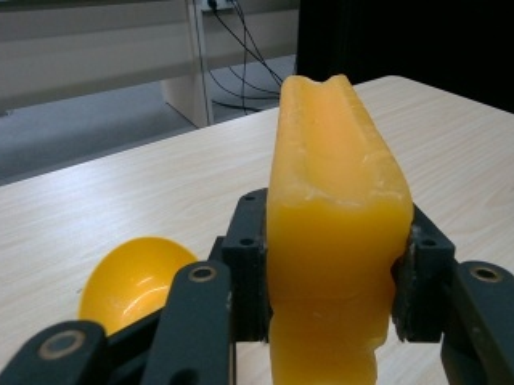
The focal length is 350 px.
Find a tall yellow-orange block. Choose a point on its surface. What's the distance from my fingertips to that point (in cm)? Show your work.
Where the fingertips would meet: at (323, 215), depth: about 11.4 cm
Tall yellow-orange block: at (344, 275), depth: about 7.7 cm
Forward = object depth - fingertip depth = 7.7 - 11.4 = -3.7 cm
Right of the fingertips: about 0.2 cm
Down from the fingertips: about 1.1 cm
Straight-line distance = sqrt(forward^2 + right^2 + down^2) = sqrt((-3.7)^2 + 0.2^2 + 1.1^2) = 3.9 cm
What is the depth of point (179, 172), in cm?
40.7
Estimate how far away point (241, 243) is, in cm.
7.6
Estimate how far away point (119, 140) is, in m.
1.677
